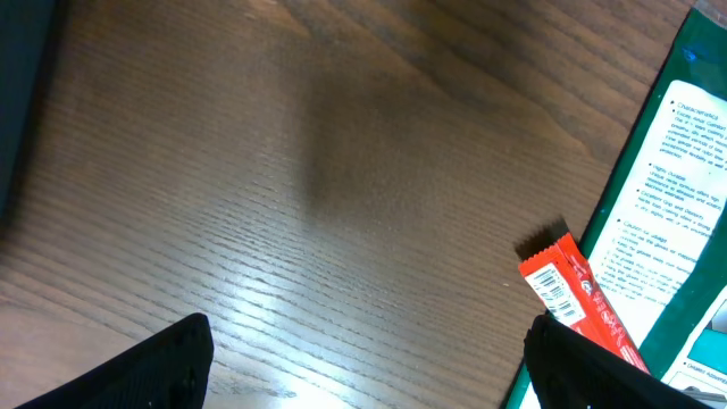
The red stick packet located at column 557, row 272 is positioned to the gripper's right.
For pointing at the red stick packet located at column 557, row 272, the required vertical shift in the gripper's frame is down.
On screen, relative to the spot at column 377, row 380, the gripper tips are higher.
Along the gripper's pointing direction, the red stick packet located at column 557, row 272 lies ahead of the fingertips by 0.09m.
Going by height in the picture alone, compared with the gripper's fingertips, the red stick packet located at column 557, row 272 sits higher.
